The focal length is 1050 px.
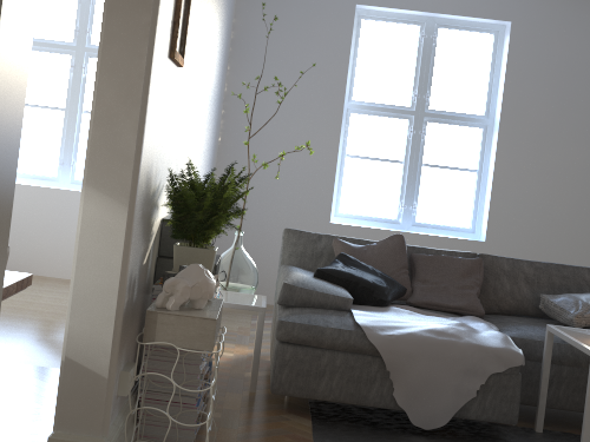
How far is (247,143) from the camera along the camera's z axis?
5.75 m

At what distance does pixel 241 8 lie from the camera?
807 centimetres

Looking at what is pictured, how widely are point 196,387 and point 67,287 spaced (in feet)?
13.2

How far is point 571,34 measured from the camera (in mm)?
8136

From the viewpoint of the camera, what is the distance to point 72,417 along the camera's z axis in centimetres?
331

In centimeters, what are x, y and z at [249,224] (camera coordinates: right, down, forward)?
(-36, 3, 816)

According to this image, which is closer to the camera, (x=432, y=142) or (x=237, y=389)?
(x=237, y=389)

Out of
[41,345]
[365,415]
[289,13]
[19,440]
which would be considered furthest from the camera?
[289,13]

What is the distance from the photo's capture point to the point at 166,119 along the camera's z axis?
4048 mm

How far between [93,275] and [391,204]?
5.34 m

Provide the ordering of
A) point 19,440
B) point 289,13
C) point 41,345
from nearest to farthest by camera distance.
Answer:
point 19,440, point 41,345, point 289,13

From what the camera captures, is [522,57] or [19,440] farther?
[522,57]

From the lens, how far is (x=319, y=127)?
26.7 feet

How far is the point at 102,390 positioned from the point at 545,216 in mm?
5552

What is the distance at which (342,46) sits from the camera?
26.6 ft

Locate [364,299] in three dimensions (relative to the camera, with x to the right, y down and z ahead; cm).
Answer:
(34, 39, 525)

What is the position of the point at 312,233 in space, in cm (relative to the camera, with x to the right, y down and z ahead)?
(9, 7, 593)

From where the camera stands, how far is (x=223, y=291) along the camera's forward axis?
17.8 feet

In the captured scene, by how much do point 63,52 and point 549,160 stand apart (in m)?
3.92

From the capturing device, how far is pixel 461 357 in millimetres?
4627

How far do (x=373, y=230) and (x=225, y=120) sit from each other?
1.43m

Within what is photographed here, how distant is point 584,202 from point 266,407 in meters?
4.28

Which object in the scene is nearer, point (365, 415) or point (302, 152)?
point (365, 415)
